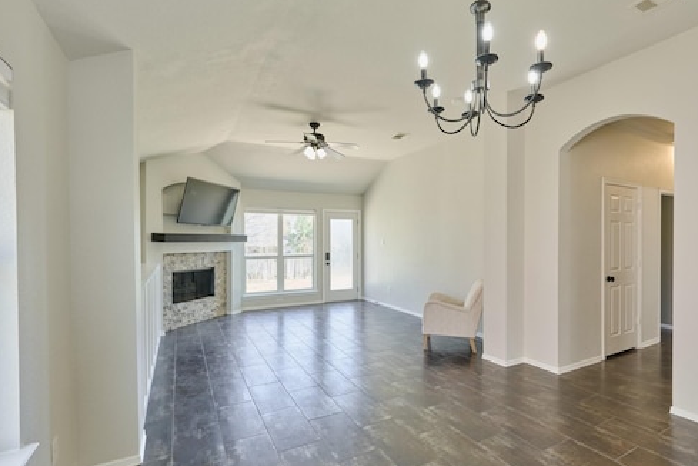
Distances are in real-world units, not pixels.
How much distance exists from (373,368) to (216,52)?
318 cm

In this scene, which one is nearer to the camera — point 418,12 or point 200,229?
point 418,12

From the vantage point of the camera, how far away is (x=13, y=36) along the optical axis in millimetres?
1673

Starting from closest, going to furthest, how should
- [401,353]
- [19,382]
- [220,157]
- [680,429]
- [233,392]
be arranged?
1. [19,382]
2. [680,429]
3. [233,392]
4. [401,353]
5. [220,157]

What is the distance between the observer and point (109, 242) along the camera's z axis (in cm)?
236

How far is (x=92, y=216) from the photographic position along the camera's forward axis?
2348 mm

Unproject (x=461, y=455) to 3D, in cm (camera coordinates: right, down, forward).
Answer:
(73, 142, 230)

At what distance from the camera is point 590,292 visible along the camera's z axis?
3779 millimetres

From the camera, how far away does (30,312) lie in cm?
176

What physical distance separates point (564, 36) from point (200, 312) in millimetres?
6220

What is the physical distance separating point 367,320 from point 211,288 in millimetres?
2771

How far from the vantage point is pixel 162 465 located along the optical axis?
96.1 inches

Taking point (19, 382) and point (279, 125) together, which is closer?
point (19, 382)

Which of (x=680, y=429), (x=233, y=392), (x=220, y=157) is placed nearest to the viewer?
(x=680, y=429)

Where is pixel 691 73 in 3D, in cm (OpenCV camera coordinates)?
(256, -119, 255)

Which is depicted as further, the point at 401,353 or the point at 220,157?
the point at 220,157

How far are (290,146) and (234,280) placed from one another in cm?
267

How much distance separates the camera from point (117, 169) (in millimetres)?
2381

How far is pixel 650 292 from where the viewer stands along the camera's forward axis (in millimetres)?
4370

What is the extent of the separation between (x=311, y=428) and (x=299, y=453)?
327 millimetres

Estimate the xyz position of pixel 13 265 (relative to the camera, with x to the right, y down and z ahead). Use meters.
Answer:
(-1.29, 0.13, 1.63)

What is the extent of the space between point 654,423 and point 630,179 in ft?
9.17

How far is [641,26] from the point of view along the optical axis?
2.52 m
